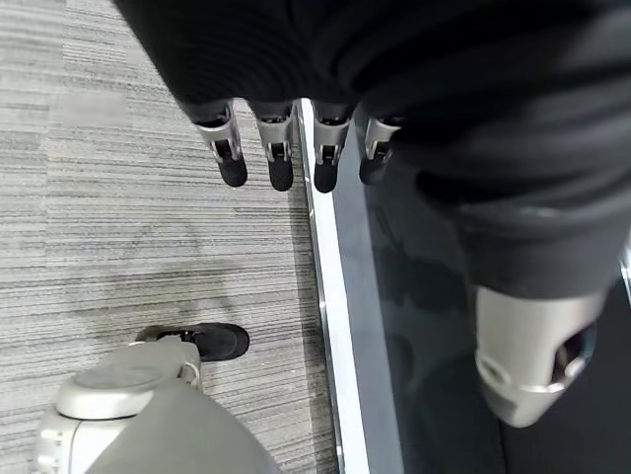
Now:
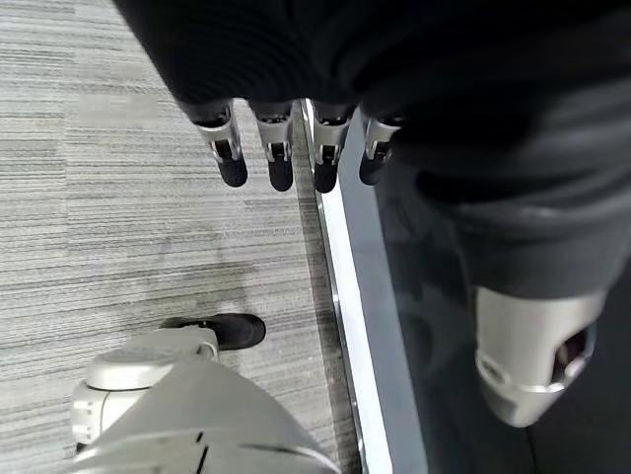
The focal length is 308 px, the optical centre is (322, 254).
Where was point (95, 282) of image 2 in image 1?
[71, 285]
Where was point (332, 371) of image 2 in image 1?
[315, 385]
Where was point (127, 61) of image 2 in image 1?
[119, 57]
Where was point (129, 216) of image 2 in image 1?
[112, 217]
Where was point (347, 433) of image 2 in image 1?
[327, 449]
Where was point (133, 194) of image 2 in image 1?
[118, 194]
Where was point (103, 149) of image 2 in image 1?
[88, 146]
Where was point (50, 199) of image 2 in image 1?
[29, 196]
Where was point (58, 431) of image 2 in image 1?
[22, 442]
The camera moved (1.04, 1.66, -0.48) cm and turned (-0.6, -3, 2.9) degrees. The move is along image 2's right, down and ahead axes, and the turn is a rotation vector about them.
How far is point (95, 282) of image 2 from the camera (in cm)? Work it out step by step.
Match in image 1: (71, 285)
Lens distortion: small
With the camera's turn undone = (71, 285) rotated by (0.6, 3, -2.9) degrees = (99, 292)
Parallax in y = 292 − 282 = 10 px
Pixels from centre = 292 − 254 = 38 px
Depth = (focal length × move down − pixels from centre × move ahead) ÷ parallax = (308 × 1.66 − 38 × (-0.48)) ÷ 10 = (511.28 − (-18.24)) ÷ 10 = 529.52 ÷ 10 = 53.0 cm
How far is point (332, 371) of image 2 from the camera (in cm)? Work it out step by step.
Match in image 1: (315, 385)
Lens distortion: small
With the camera's turn undone = (315, 385) rotated by (0.6, 3, -2.9) degrees = (338, 381)
Parallax in y = 381 − 371 = 10 px
Pixels from centre = 381 − 254 = 127 px
Depth = (focal length × move down − pixels from centre × move ahead) ÷ parallax = (308 × 1.66 − 127 × (-0.48)) ÷ 10 = (511.28 − (-60.96)) ÷ 10 = 572.24 ÷ 10 = 57.2 cm
